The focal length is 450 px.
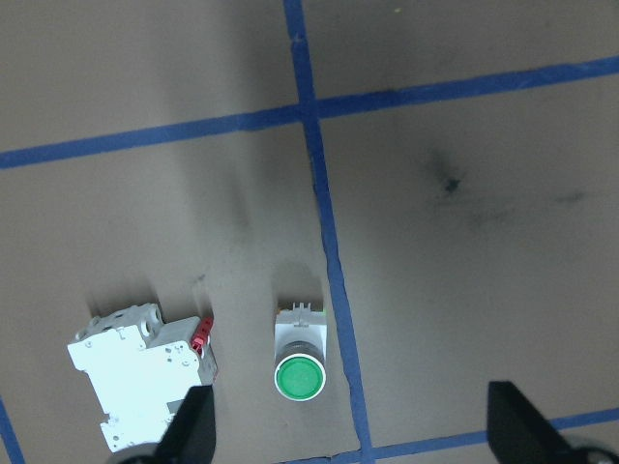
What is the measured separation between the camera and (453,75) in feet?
0.85

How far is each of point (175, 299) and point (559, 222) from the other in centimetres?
24.6

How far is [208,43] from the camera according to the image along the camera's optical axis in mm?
252

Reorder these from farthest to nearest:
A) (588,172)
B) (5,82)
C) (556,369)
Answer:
(556,369), (588,172), (5,82)

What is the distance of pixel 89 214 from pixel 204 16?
13.4 cm

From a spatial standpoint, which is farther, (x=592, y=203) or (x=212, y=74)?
(x=592, y=203)

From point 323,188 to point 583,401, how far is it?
9.19 inches

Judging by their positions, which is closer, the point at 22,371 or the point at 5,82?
the point at 5,82

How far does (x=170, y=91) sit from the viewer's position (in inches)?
10.11

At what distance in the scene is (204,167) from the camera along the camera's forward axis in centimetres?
26.7

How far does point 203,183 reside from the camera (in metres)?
0.27

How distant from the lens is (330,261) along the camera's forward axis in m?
0.28

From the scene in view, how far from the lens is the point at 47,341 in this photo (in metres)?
0.29

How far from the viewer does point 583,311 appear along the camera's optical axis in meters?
0.29

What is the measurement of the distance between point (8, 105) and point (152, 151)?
0.278 feet

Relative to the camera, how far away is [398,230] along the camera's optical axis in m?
0.28

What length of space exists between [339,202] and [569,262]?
0.500 feet

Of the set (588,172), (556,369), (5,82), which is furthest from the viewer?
(556,369)

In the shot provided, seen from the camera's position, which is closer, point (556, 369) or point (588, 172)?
point (588, 172)

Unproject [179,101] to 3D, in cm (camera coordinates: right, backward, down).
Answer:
(-7.8, -25.8, -7.4)

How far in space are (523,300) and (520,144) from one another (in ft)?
0.33

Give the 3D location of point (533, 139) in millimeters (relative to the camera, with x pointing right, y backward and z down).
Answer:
(131, -268, -54)

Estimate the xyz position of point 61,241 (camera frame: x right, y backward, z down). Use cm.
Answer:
(-15.5, -27.3, 0.7)
